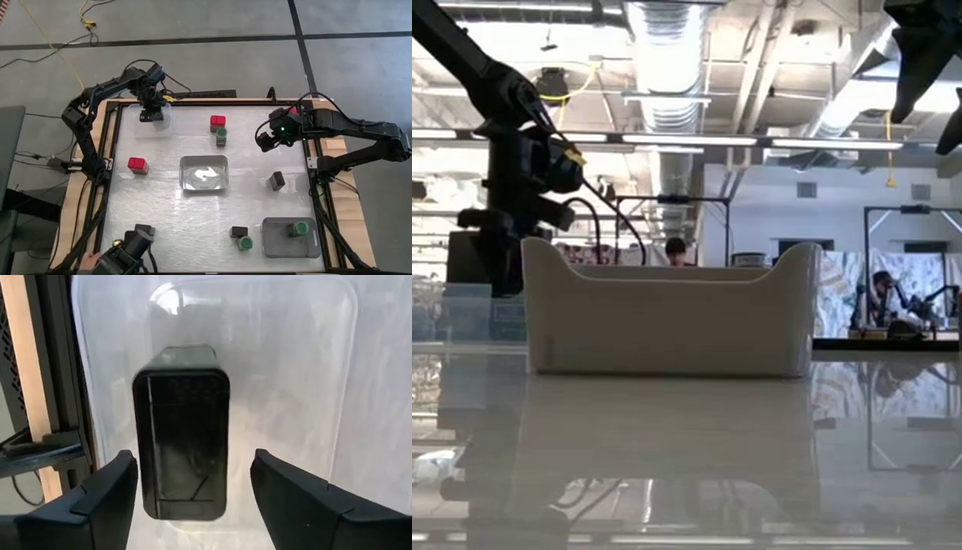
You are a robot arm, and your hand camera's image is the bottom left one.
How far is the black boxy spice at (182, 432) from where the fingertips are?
26 millimetres.

